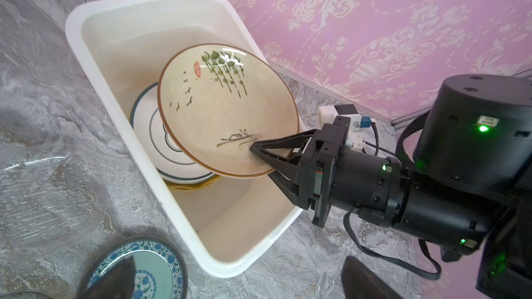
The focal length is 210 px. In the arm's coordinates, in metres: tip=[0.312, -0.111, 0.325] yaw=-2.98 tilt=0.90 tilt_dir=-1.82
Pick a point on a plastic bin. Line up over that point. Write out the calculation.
Plastic bin: pixel (77, 26)
Going straight down, the gripper lands at: (152, 239)
Offset right in the picture ~ -0.118 m
Offset up in the picture ~ 0.207 m
Picture right, in the arm's axes = (cos(yaw), sin(yaw)) = (cos(-2.98), sin(-2.98)) = (-0.987, -0.161)
Picture up, in the arm's axes = (-sin(yaw), cos(yaw)) = (0.161, -0.987)
Move = offset right * picture right + offset up * picture up = -0.118 * (-0.987, -0.161) + 0.207 * (0.161, -0.987) = (0.150, -0.185) m
New position = tip + move = (0.312, -0.111) + (0.150, -0.185) = (0.462, -0.296) m
Distance to move = sqrt(0.150**2 + (-0.185)**2) = 0.238 m
Lined up to begin with (within 0.02 m)? 0.238 >= 0.02, so no
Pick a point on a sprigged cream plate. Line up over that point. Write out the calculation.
Sprigged cream plate: pixel (226, 108)
Going straight down, the gripper lands at: (152, 239)
Offset right in the picture ~ 0.056 m
Offset up in the picture ~ 0.158 m
Picture right, in the arm's axes = (cos(yaw), sin(yaw)) = (cos(-2.98), sin(-2.98)) = (-0.987, -0.161)
Picture up, in the arm's axes = (-sin(yaw), cos(yaw)) = (0.161, -0.987)
Move = offset right * picture right + offset up * picture up = 0.056 * (-0.987, -0.161) + 0.158 * (0.161, -0.987) = (-0.030, -0.165) m
New position = tip + move = (0.312, -0.111) + (-0.030, -0.165) = (0.282, -0.276) m
Distance to move = sqrt((-0.030)**2 + (-0.165)**2) = 0.168 m
Lined up to begin with (within 0.02 m)? 0.168 >= 0.02, so no
